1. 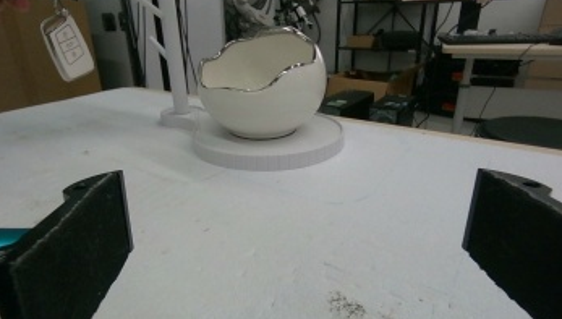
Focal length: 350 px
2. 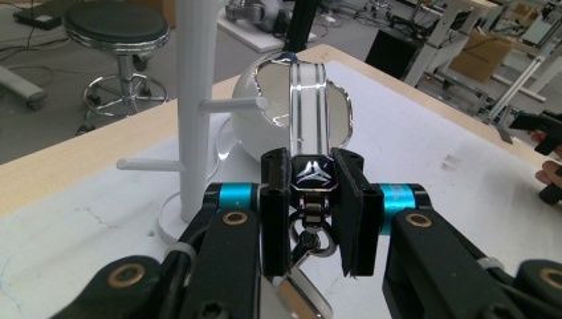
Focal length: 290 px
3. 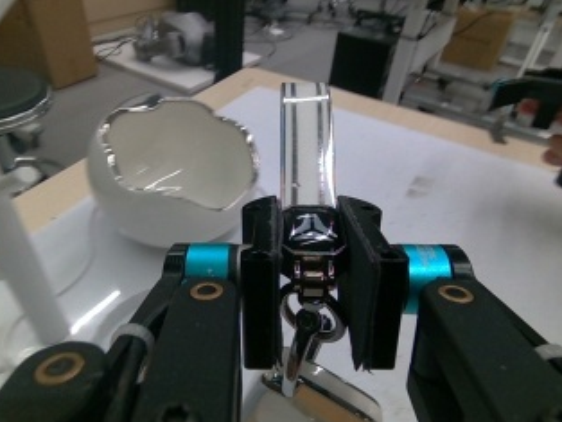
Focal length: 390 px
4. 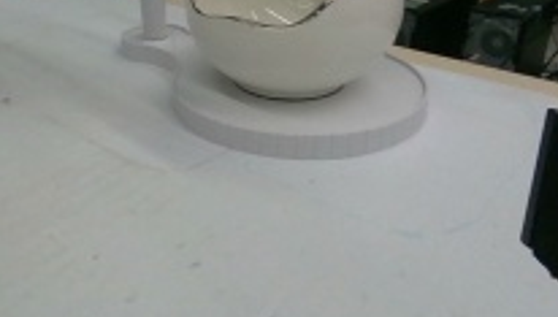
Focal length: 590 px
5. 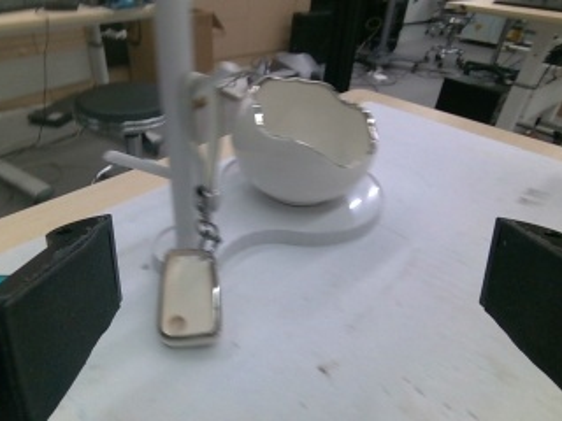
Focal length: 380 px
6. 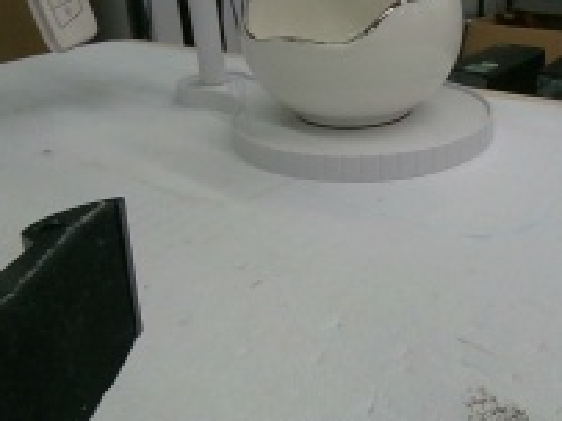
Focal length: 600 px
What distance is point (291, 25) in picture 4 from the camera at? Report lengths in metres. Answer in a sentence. In camera coordinates, point (291, 25) in picture 4 has a depth of 0.321m.
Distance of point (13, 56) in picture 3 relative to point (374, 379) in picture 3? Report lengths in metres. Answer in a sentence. The direct distance between point (374, 379) in picture 3 and point (13, 56) in picture 3 works out to 2.352m.
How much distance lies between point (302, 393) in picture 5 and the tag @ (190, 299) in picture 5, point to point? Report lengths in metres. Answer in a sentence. The vector from point (302, 393) in picture 5 to the tag @ (190, 299) in picture 5 has a length of 0.095m.
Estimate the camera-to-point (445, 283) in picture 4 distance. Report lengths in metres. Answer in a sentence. Along the camera's viewing axis, point (445, 283) in picture 4 is 0.256m out.
